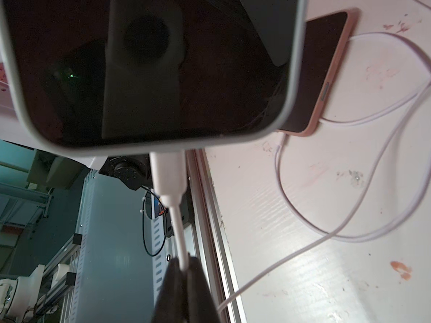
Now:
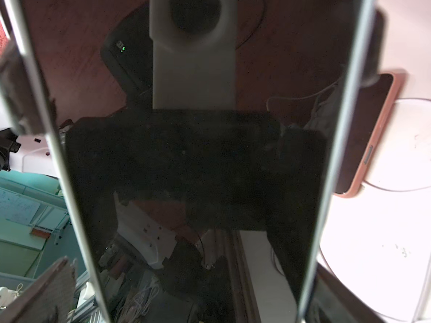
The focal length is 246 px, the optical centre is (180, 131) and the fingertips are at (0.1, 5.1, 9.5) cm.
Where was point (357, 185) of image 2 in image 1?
[314, 122]
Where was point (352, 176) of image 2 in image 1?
[310, 114]
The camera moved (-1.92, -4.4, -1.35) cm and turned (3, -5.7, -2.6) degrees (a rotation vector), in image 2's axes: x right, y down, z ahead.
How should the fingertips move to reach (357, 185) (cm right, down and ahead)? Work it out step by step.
In image 1: (314, 122)
Lens distortion: small, but non-square pixels can throw off triangulation
Depth by eye ≈ 27.2 cm
Right of the camera ≈ 19.6 cm
Down from the camera ≈ 5.5 cm
From the fingertips = (right, down, depth) - fingertips = (19.6, 5.5, 27.2) - (0.1, 5.1, 9.5) = (19.5, 0.4, 17.7) cm
If I closed now, would that point be between the fingertips? no
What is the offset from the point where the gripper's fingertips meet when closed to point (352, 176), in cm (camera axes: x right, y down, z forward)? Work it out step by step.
In image 1: (310, 114)
Lens distortion: small, but non-square pixels can throw off triangulation
Depth by eye ≈ 27.4 cm
Right of the camera ≈ 19.2 cm
Down from the camera ≈ 4.7 cm
From the fingertips = (right, down, depth) - fingertips = (19.2, 4.7, 27.4) - (0.1, 5.1, 9.5) = (19.1, -0.4, 17.9) cm
If I closed now, would that point be between the fingertips? no
